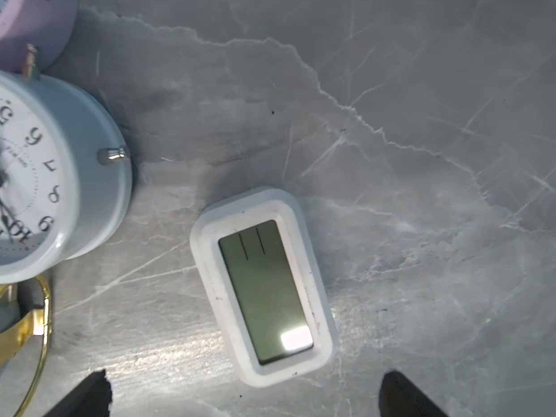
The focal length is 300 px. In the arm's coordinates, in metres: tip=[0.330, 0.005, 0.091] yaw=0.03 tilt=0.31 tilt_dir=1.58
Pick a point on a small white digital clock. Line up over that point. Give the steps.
Small white digital clock: at (263, 287)
Spot straight below the gripper: (247, 311)
Gap right in the picture ~ 0.008 m
Gap up in the picture ~ 0.012 m
Picture right, in the arm's axes = (cos(yaw), sin(yaw)) = (cos(0.03), sin(0.03)) = (1.000, 0.030)
Picture up, in the arm's axes = (-sin(yaw), cos(yaw)) = (-0.030, 1.000)
Move = gap right * picture right + gap up * picture up = 0.008 * (1.000, 0.030) + 0.012 * (-0.030, 1.000) = (0.008, 0.012) m
Target = tip + move = (0.330, 0.005) + (0.008, 0.012) = (0.338, 0.017) m
Distance to move = sqrt(0.008**2 + 0.012**2) = 0.014 m
Lined up before moving (within 0.02 m)? 0.014 < 0.02, so yes
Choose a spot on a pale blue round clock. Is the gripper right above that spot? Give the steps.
Pale blue round clock: at (6, 173)
Spot straight below the gripper: (247, 311)
Gap right in the picture ~ -0.101 m
Gap up in the picture ~ 0.062 m
Picture right, in the arm's axes = (cos(yaw), sin(yaw)) = (cos(0.03), sin(0.03)) = (1.000, 0.030)
Picture up, in the arm's axes = (-sin(yaw), cos(yaw)) = (-0.030, 1.000)
Move = gap right * picture right + gap up * picture up = -0.101 * (1.000, 0.030) + 0.062 * (-0.030, 1.000) = (-0.103, 0.059) m
Target = tip + move = (0.330, 0.005) + (-0.103, 0.059) = (0.227, 0.064) m
Distance to move = sqrt((-0.103)**2 + 0.059**2) = 0.119 m
Lined up (within 0.02 m)? 0.119 >= 0.02, so no
